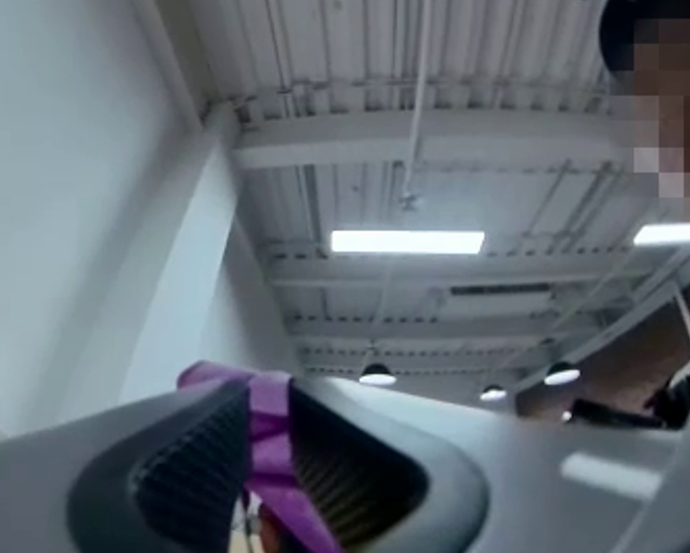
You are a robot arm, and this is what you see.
Q: depth from camera for the spot at pixel (175,177)
A: About 1.43 m.
Q: Would you say the spot at pixel (90,119) is behind the spot at pixel (113,202), depth-wise, from the camera's view? Write 1 for yes and 0 for no.
A: 0
Q: Taking depth into account, what's the distance between the spot at pixel (113,202) and the spot at pixel (441,104)?
A: About 2.10 m.
Q: Depth estimate for the spot at pixel (96,5), please.
A: About 0.72 m.
Q: Tell me how far into the scene the spot at pixel (237,304) sits, measured from the camera.
A: About 2.78 m.
Q: What is the Euclidean distance between the spot at pixel (237,304) and the spot at pixel (447,283)?
A: About 2.27 m.
Q: Distance of the spot at pixel (175,177) relative to the spot at pixel (96,5)?
A: About 0.94 m.
